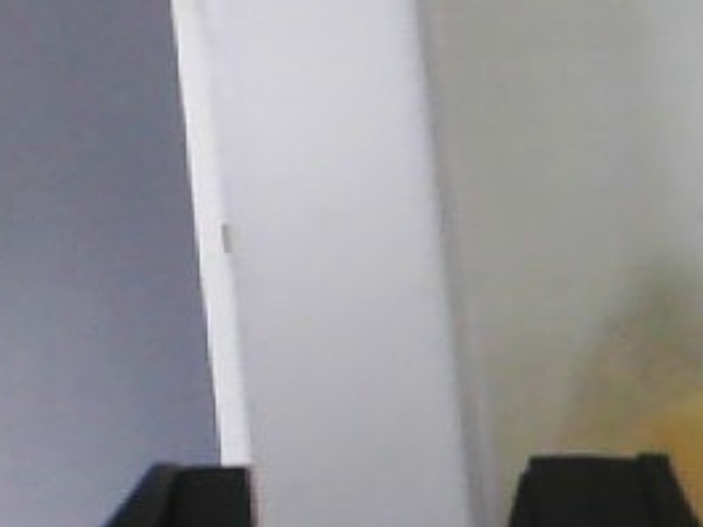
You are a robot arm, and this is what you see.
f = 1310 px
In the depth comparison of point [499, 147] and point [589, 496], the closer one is point [589, 496].
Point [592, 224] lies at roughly 322 millimetres from the camera.
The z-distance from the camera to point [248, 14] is 84 millimetres.
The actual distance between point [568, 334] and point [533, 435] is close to 26 millimetres.
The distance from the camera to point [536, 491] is 100 millimetres.
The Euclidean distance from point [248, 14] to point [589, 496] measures 45 millimetres.
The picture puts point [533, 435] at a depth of 314 millimetres.
